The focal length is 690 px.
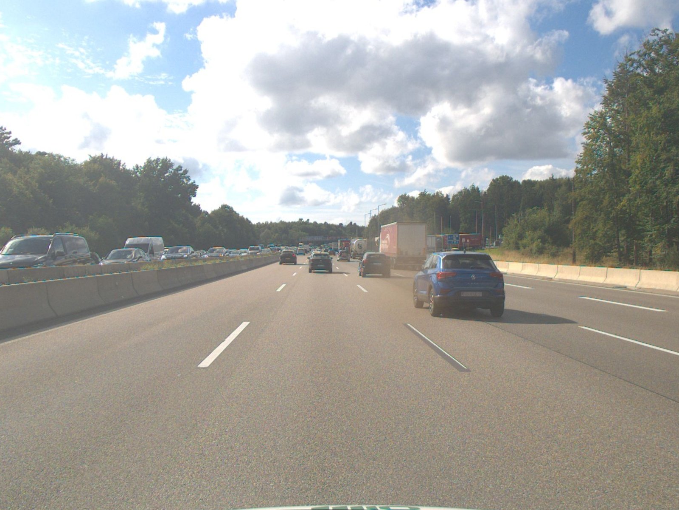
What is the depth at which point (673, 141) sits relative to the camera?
72.1m

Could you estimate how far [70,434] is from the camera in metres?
5.75

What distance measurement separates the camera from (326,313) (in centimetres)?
1710

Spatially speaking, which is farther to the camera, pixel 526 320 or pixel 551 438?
pixel 526 320

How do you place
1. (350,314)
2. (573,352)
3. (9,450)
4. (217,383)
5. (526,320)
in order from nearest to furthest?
(9,450) → (217,383) → (573,352) → (526,320) → (350,314)

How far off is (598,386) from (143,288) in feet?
58.6

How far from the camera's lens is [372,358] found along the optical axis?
395 inches

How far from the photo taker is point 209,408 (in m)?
6.80

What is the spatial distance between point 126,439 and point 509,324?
1064 centimetres

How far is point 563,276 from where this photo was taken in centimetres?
4034

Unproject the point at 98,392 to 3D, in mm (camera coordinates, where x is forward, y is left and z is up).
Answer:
(7367, 2601, -1417)

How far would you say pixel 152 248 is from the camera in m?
51.1

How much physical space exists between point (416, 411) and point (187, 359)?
422cm

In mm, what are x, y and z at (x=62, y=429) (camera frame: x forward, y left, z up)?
(5883, 2394, -1433)

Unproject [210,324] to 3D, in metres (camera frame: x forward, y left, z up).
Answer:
(14.43, 2.73, -1.40)

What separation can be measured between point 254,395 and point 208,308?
1120 cm

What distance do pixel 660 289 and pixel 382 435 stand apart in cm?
2582

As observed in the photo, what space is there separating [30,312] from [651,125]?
72203 mm

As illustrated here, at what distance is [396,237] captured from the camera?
2296 inches

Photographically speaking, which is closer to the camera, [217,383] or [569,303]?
[217,383]

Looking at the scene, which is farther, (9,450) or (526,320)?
(526,320)

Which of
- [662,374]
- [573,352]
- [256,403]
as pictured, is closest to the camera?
[256,403]

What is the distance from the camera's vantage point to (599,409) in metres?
6.89
